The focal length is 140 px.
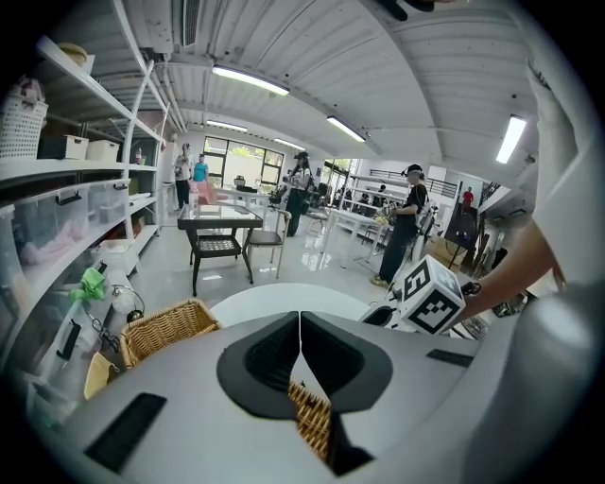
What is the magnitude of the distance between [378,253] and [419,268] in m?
3.485

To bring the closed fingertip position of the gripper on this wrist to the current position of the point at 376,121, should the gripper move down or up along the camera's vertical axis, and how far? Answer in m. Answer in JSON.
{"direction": "up", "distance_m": 2.703}

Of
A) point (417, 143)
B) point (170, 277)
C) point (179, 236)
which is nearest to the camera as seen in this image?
point (170, 277)

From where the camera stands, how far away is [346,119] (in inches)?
102.88

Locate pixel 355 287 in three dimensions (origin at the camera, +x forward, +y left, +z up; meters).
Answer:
(1.690, -0.700, -0.549)

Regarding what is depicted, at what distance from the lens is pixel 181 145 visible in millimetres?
3395

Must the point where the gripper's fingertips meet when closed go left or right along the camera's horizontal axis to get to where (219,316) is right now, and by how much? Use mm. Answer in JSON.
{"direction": "left", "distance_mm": 181}

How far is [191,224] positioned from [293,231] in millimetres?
2217

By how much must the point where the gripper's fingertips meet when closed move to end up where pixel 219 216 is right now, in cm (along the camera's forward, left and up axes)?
(87.4, 61.1, 26.7)

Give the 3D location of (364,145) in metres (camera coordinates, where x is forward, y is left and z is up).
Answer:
(3.545, -1.910, 2.957)

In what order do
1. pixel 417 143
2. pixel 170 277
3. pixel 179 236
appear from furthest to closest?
1. pixel 417 143
2. pixel 179 236
3. pixel 170 277

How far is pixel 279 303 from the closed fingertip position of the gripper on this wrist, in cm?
26.4

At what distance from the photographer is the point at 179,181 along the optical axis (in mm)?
2635

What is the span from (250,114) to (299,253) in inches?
157.38

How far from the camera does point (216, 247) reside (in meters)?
1.204

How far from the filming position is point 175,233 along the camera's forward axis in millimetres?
1908

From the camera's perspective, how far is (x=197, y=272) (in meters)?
0.982

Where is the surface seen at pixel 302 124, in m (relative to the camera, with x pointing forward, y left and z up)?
(3.254, -0.078, 3.305)

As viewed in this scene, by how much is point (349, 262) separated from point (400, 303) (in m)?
2.312

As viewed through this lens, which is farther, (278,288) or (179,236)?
(179,236)

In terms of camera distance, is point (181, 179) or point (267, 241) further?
point (181, 179)

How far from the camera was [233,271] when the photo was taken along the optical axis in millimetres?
1449

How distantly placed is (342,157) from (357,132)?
6.333 ft

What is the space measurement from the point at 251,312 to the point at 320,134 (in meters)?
4.907

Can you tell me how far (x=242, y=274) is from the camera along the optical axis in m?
1.452

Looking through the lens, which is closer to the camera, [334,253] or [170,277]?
[170,277]

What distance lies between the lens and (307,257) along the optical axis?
220.8cm
